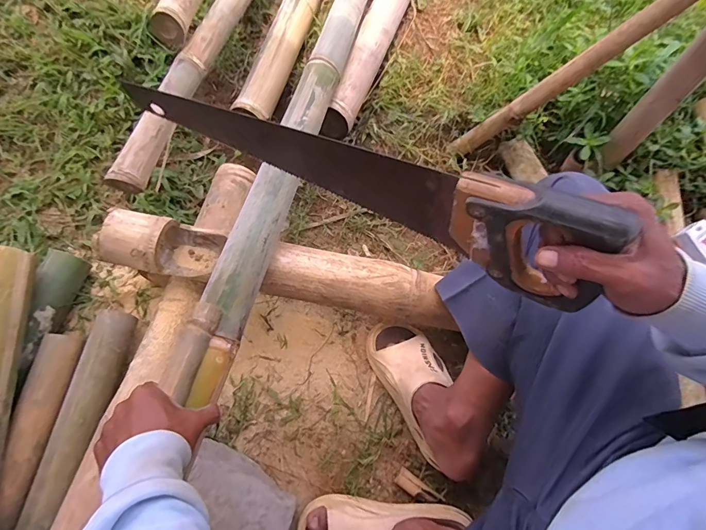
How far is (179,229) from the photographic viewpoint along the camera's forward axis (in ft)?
2.117

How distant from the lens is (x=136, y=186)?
2.191 feet

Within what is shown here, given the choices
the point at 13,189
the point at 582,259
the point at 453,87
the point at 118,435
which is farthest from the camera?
the point at 453,87

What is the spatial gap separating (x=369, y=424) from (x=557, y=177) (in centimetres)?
47.9

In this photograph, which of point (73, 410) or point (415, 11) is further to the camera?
point (415, 11)

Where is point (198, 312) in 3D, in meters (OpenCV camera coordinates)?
(-0.186, 0.057, 0.467)

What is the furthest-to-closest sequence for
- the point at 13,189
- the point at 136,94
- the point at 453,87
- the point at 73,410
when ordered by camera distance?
1. the point at 453,87
2. the point at 13,189
3. the point at 73,410
4. the point at 136,94

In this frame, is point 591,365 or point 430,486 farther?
point 430,486

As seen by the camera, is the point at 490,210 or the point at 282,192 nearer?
the point at 490,210

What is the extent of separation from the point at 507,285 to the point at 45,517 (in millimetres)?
665

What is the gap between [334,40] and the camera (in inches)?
29.83

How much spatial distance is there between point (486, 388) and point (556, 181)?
11.50 inches

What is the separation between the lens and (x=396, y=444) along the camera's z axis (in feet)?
2.167

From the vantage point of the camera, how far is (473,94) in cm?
88.6

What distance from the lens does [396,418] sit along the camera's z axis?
0.672 metres

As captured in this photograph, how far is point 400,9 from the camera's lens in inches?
35.87

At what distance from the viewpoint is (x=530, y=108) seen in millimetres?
747

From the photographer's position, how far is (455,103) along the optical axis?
35.09 inches

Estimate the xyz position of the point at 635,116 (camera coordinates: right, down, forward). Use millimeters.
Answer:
(519, -272, 711)

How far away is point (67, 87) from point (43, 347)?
0.610 m

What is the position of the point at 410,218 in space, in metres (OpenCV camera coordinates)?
(0.057, -0.046, 0.383)

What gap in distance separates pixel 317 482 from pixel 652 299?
54.7 centimetres

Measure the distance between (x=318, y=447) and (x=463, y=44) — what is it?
93.5 cm
